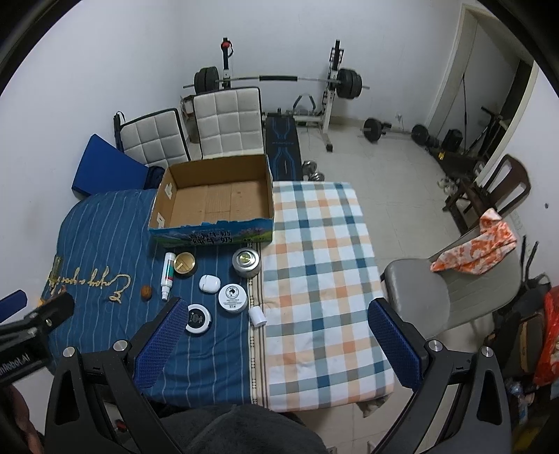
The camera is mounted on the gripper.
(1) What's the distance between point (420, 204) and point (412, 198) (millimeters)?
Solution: Looks like 94 millimeters.
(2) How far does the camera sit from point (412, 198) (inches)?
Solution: It's about 68.2 inches away.
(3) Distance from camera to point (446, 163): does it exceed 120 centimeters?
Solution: Yes
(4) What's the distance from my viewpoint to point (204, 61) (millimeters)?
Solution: Maybe 1547 millimeters.
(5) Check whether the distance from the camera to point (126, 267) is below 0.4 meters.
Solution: No
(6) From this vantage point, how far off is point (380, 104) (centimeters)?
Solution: Looks like 202.1 centimeters.
